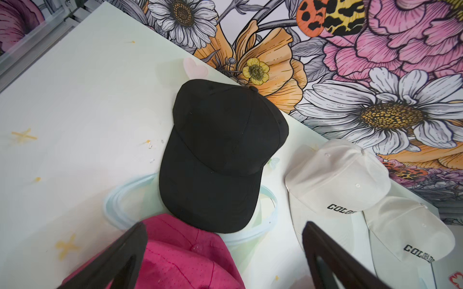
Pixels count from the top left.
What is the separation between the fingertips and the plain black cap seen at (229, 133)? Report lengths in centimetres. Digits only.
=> 14.3
